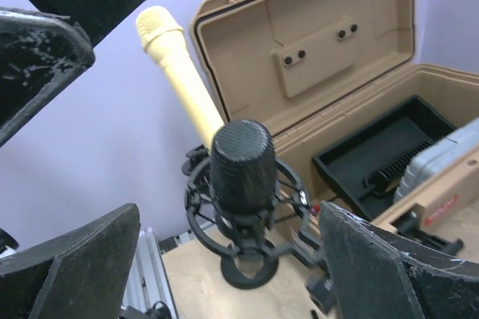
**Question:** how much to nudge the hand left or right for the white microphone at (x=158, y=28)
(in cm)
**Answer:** 7.1 cm left

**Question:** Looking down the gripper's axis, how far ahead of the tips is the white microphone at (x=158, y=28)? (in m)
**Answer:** 0.245 m

